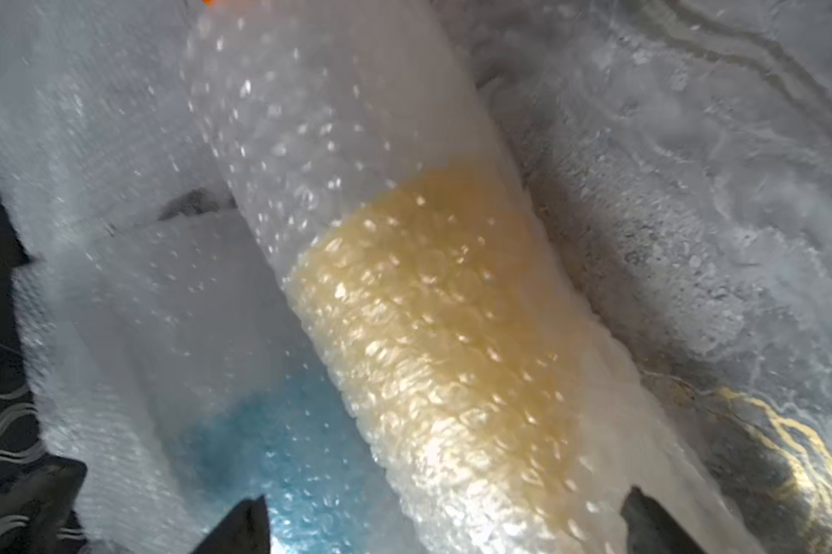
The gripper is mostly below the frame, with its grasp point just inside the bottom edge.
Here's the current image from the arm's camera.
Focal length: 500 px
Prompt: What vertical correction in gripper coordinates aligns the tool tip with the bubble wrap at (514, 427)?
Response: Down 2.1 cm

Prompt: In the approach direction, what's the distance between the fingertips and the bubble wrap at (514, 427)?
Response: 4.7 cm

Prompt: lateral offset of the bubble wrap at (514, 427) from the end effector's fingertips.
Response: Right 1.6 cm

